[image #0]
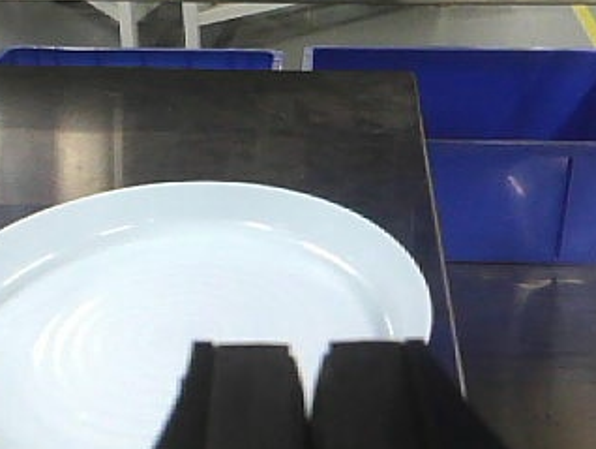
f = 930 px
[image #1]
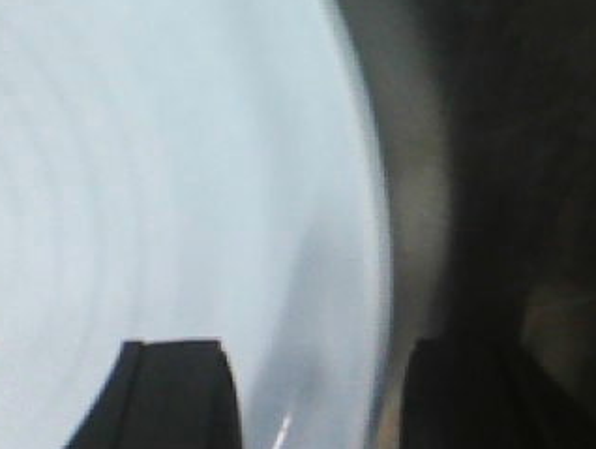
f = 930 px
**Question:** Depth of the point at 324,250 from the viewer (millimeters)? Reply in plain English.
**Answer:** Its depth is about 141mm.

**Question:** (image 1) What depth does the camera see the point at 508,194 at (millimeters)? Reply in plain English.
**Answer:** Looks like 132mm.

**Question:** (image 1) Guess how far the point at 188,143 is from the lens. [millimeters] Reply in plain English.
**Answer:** Depth: 146mm.

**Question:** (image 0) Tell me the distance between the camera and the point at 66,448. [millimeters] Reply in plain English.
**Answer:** It's about 300mm away.

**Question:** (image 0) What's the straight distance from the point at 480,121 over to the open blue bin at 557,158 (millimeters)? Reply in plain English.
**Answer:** I get 313mm.

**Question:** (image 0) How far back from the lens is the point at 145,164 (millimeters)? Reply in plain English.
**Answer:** Around 475mm.

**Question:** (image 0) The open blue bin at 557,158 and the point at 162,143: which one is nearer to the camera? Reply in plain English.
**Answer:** The point at 162,143.

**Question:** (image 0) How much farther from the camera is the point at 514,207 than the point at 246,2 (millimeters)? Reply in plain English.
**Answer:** It's 481mm farther away.

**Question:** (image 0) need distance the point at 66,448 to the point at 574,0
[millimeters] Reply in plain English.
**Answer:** roughly 405mm

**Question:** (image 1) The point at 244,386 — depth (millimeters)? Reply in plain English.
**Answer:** 147mm, roughly.

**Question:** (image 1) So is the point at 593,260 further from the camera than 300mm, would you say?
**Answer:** No.

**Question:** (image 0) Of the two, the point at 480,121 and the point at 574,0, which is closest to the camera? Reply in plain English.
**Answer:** The point at 574,0 is closer to the camera.

